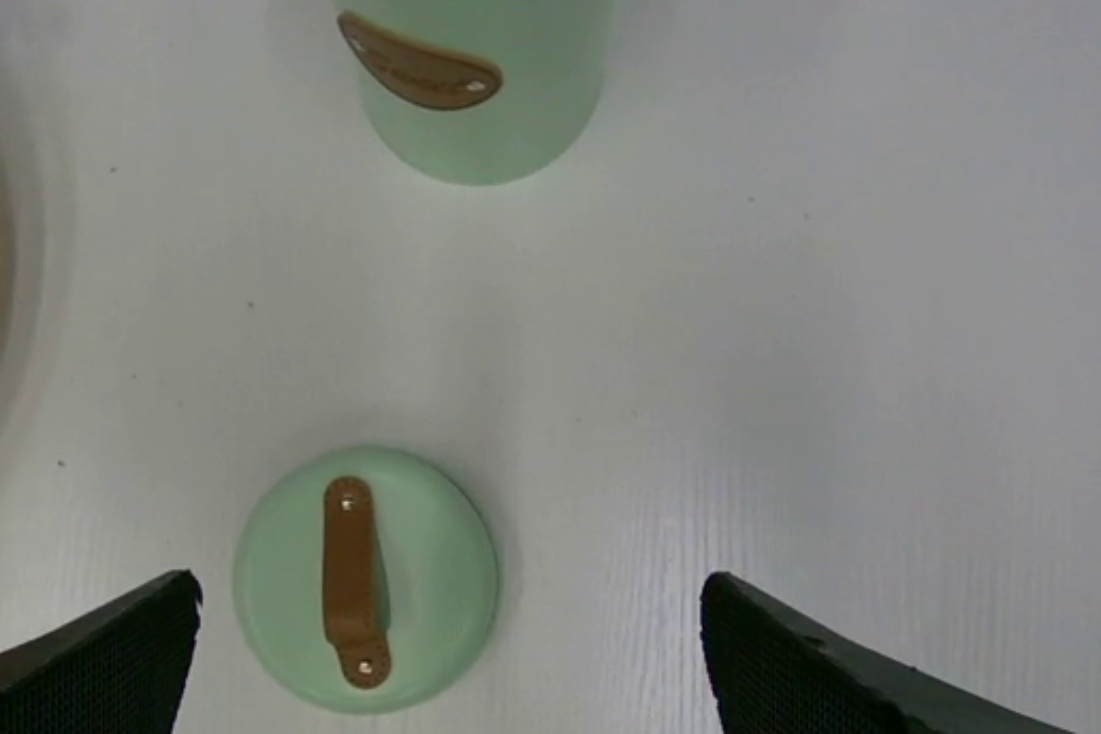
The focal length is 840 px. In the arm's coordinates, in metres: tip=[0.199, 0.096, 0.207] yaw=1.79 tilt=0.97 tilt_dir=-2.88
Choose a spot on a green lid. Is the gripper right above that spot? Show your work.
Green lid: at (436, 557)
Going straight down, the gripper lands at: (473, 563)
Error right in the picture ≈ -0.014 m
Error up in the picture ≈ 0.001 m
Picture right, in the arm's axes = (cos(yaw), sin(yaw)) = (cos(1.79), sin(1.79)) = (-0.217, 0.976)
Picture up, in the arm's axes = (-sin(yaw), cos(yaw)) = (-0.976, -0.217)
Move = error right × picture right + error up × picture up = -0.014 × (-0.217, 0.976) + 0.001 × (-0.976, -0.217) = (0.002, -0.014) m
Goal = tip + move = (0.199, 0.096) + (0.002, -0.014) = (0.201, 0.082) m
Length of the move = √(0.002² + (-0.014)²) = 0.014 m
Lined up (within 0.02 m)? 0.014 < 0.02, so yes
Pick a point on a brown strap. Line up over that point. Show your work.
Brown strap: at (350, 615)
Going straight down, the gripper lands at: (473, 563)
Error right in the picture ≈ -0.043 m
Error up in the picture ≈ -0.020 m
Picture right, in the arm's axes = (cos(yaw), sin(yaw)) = (cos(1.79), sin(1.79)) = (-0.217, 0.976)
Picture up, in the arm's axes = (-sin(yaw), cos(yaw)) = (-0.976, -0.217)
Move = error right × picture right + error up × picture up = -0.043 × (-0.217, 0.976) + (-0.020) × (-0.976, -0.217) = (0.029, -0.038) m
Goal = tip + move = (0.199, 0.096) + (0.029, -0.038) = (0.228, 0.058) m
Length of the move = √(0.029² + (-0.038)²) = 0.048 m
Lined up already (within 0.02 m)? 0.048 ≥ 0.02, so no
